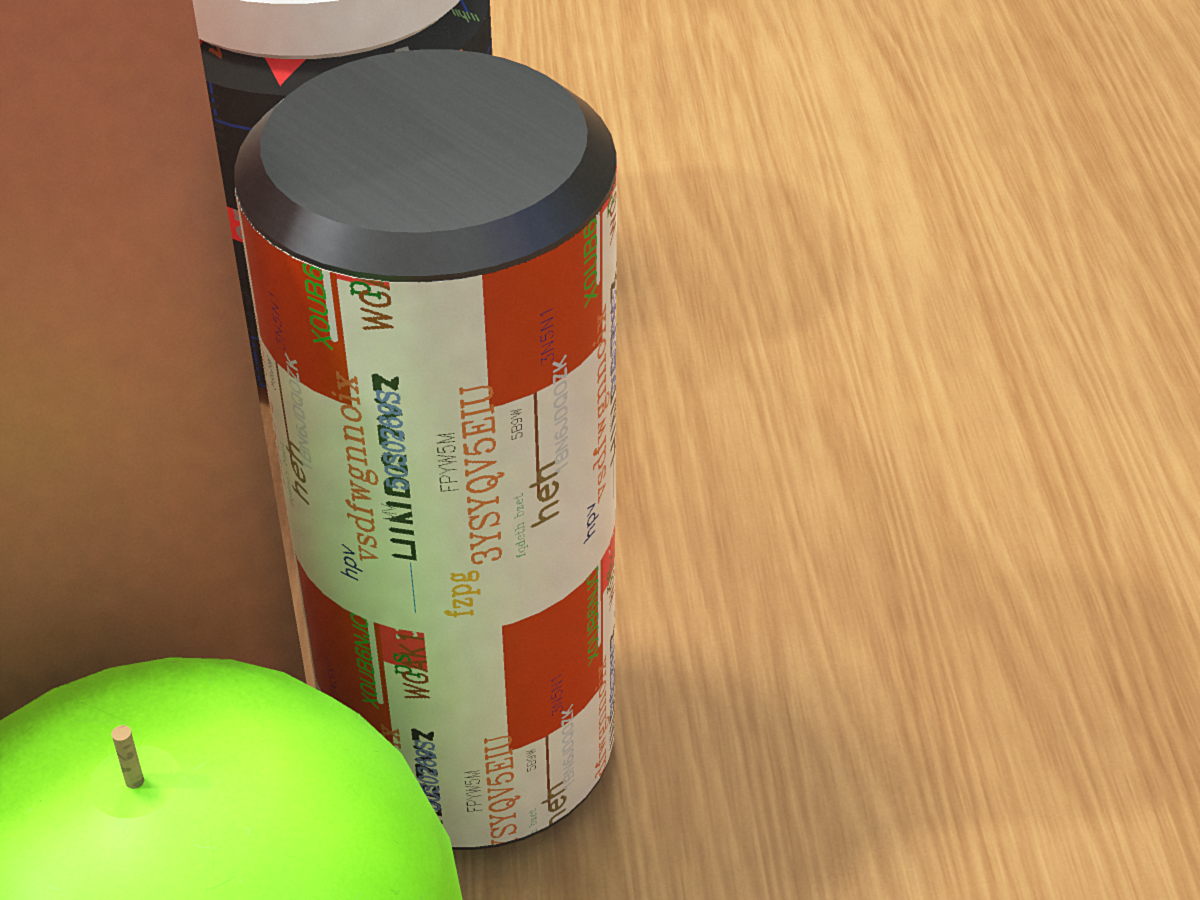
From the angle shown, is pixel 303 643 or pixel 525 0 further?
pixel 525 0

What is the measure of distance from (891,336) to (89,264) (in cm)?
23.0

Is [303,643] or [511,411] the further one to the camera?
[303,643]

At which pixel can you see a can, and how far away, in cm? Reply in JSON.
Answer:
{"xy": [448, 416], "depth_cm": 26.0}

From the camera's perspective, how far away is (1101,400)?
421mm

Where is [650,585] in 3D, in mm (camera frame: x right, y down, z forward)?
(10, 27, 380)

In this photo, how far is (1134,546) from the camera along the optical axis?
1.272ft

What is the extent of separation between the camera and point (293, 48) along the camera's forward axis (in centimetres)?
35.6

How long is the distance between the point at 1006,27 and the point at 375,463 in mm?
333

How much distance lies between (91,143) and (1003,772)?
0.200 m

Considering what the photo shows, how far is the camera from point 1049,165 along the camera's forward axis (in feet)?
1.602

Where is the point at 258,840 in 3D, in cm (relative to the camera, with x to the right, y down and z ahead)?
(-4.5, 5.1, 24.6)

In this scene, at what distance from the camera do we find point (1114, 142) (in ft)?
1.627

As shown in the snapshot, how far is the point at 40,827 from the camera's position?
24.6cm

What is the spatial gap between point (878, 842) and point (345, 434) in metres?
0.131

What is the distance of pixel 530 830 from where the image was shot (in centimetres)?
32.9

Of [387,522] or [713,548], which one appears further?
[713,548]

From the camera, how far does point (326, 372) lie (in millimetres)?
259
